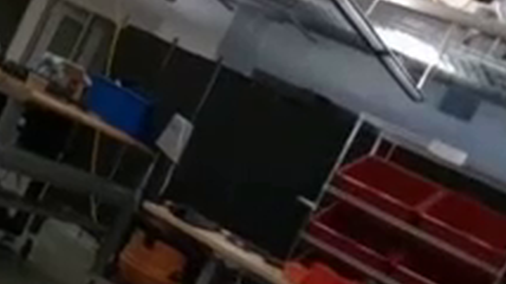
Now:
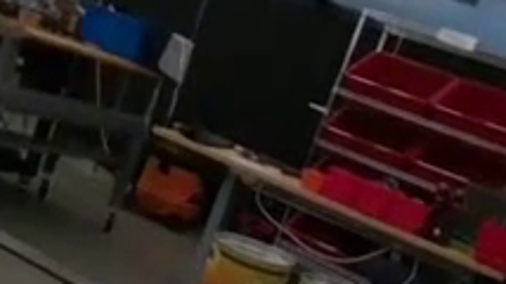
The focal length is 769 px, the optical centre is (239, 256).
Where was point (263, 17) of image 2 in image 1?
[264, 109]
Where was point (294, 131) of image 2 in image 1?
[281, 222]
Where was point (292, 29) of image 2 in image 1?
[290, 124]
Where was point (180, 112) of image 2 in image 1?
[172, 190]
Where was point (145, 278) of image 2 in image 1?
out of view
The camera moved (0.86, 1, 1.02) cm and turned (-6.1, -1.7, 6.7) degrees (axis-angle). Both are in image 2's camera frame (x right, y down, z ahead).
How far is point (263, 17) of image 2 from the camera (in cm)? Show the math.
In image 1: (264, 109)
Lens distortion: small
Corrected for the turn = (264, 109) rotated by (6.1, 1.7, -6.7) degrees = (265, 19)
Shift in x = 265 - 263 = 2 px, too small to triangulate
Depth by eye ≈ 415.1 cm
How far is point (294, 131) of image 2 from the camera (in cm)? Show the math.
In image 1: (281, 222)
Lens distortion: small
Corrected for the turn = (281, 222) rotated by (6.1, 1.7, -6.7) degrees = (295, 133)
Shift in y = 133 - 131 = 2 px, too small to triangulate
Depth by eye ≈ 413.8 cm
